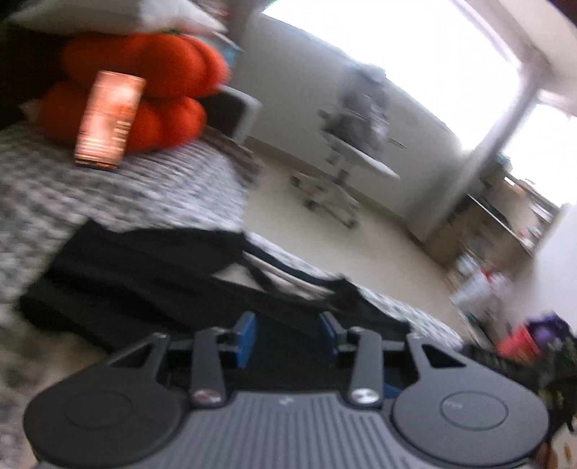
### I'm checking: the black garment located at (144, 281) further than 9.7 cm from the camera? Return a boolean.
true

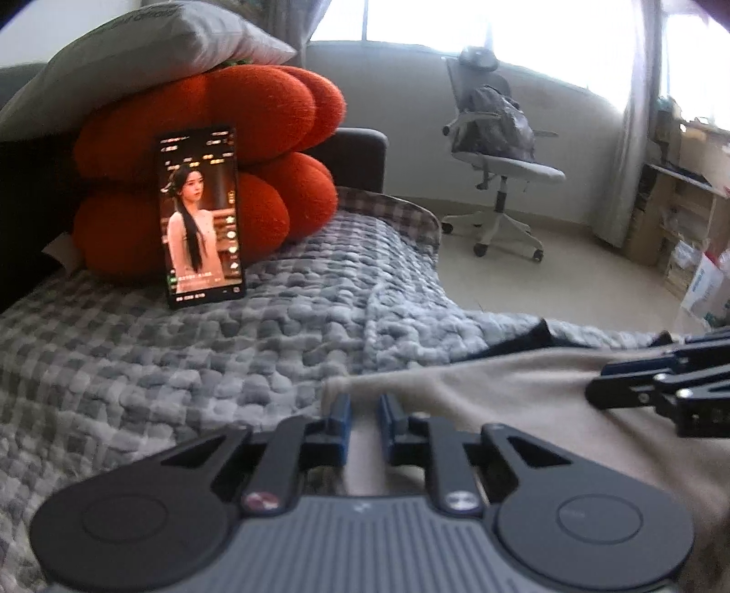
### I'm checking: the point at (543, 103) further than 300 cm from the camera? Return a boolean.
false

